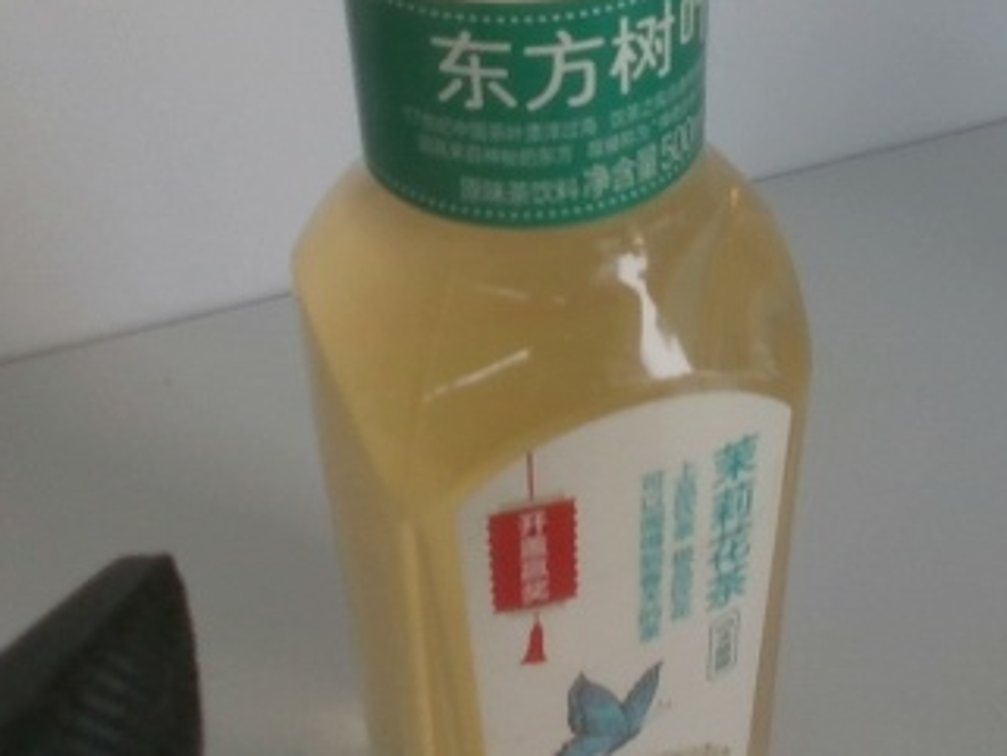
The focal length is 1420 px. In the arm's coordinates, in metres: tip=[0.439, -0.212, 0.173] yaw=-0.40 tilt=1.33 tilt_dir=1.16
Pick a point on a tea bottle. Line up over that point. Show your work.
Tea bottle: at (541, 340)
Going straight down, the gripper lands: below the image
Offset right in the image ≈ -0.009 m
Offset up in the image ≈ 0.050 m
Image right, in the arm's axes = (cos(yaw), sin(yaw)) = (cos(-0.40), sin(-0.40)) = (0.921, -0.389)
Image up, in the arm's axes = (-sin(yaw), cos(yaw)) = (0.389, 0.921)
Move = offset right × image right + offset up × image up = -0.009 × (0.921, -0.389) + 0.050 × (0.389, 0.921) = (0.011, 0.050) m
New position = tip + move = (0.439, -0.212) + (0.011, 0.050) = (0.450, -0.162) m
Distance to move = √(0.011² + 0.050²) = 0.051 m
Lined up to begin with (within 0.02 m)? 0.051 ≥ 0.02, so no
